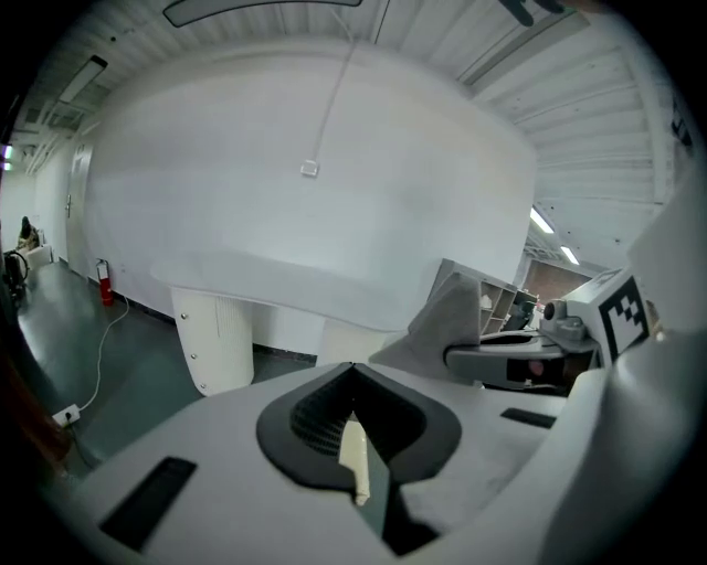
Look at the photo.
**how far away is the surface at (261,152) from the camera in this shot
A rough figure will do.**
0.79 m

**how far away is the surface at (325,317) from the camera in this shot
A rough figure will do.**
0.53 m

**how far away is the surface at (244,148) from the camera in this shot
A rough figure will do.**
0.76 m

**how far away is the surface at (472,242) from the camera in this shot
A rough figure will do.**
1.10 m

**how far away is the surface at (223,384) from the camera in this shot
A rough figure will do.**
0.68 m

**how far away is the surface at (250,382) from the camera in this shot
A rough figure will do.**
0.87 m

